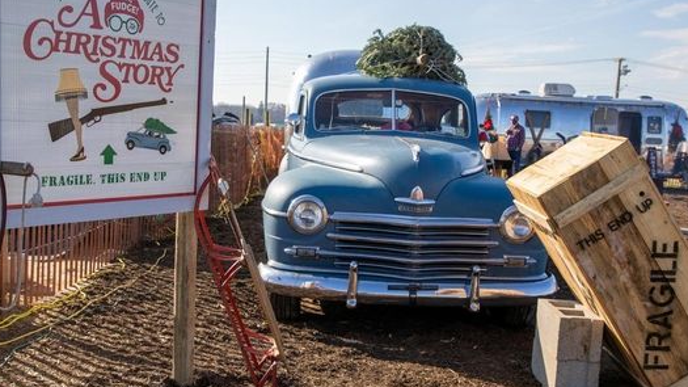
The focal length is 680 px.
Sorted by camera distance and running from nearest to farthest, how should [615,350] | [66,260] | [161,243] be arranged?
[615,350] < [66,260] < [161,243]

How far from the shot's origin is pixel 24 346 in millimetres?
4451

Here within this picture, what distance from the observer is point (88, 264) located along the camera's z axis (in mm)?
6636

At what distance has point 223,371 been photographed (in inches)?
160

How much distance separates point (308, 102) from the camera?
6.61 meters

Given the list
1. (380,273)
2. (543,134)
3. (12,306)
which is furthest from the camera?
(543,134)

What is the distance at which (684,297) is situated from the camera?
3.75m

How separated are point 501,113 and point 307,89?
1451cm

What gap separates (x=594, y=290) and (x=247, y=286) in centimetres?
354

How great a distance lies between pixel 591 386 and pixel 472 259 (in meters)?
1.30

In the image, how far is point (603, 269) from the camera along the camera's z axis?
371 centimetres

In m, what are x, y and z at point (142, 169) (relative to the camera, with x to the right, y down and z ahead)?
(-1.06, -0.12, 3.49)

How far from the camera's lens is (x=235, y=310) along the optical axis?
378 centimetres

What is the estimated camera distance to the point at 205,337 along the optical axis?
4761 millimetres

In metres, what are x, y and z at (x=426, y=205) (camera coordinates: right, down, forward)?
(0.59, 0.08, 4.92)

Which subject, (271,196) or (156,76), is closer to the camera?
(156,76)

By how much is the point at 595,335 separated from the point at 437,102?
3.28 metres

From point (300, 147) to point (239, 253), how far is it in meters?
2.57

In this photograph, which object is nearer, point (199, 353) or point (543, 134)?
point (199, 353)

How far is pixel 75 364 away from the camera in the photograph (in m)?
4.14

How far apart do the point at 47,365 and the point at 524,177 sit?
3.10m

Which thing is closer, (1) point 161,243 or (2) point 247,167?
(1) point 161,243

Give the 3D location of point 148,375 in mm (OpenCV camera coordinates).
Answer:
(-1151, 1073, 3957)
